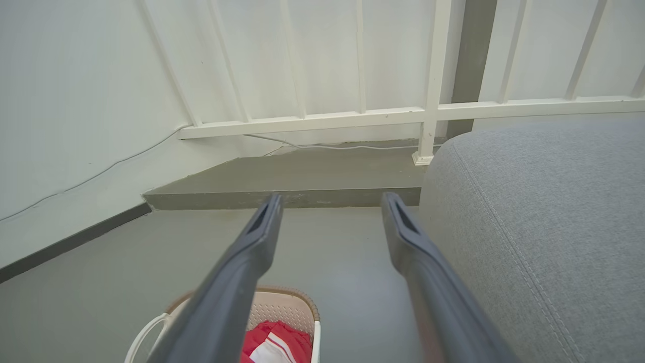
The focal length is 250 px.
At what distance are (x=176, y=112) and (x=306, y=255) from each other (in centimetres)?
65.9

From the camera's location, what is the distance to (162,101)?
804 millimetres

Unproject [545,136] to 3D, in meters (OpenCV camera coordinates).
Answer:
(0.322, -0.062, 0.348)

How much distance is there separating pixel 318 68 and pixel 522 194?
79.7cm

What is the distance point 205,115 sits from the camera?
899mm

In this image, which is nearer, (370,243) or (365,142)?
(370,243)

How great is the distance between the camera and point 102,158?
2.516ft

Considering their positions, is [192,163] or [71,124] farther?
[192,163]

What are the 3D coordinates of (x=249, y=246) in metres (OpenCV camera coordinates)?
(-0.023, 0.021, 0.078)

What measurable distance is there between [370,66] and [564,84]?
1.854 ft

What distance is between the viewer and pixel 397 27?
79.3 centimetres

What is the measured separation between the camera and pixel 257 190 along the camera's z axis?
0.812 meters

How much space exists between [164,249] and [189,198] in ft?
0.623

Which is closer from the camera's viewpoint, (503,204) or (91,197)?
(503,204)

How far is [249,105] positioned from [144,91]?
339 mm

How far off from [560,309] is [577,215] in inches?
4.03

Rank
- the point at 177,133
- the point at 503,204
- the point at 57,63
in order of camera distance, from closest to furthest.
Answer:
the point at 503,204, the point at 57,63, the point at 177,133

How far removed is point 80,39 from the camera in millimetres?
629

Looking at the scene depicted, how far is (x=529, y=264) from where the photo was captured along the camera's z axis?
0.223 m

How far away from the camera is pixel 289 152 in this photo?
1028 millimetres

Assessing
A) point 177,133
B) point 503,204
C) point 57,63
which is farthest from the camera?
point 177,133

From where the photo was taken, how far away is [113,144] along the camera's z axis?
2.523 feet

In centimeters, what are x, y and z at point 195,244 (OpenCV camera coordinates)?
(-38.5, 19.8, 74.4)
